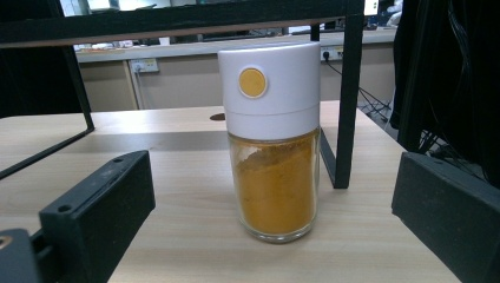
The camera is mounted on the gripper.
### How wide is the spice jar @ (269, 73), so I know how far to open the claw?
Somewhere near 52 mm.

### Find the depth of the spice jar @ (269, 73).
I'd estimate 122 mm.

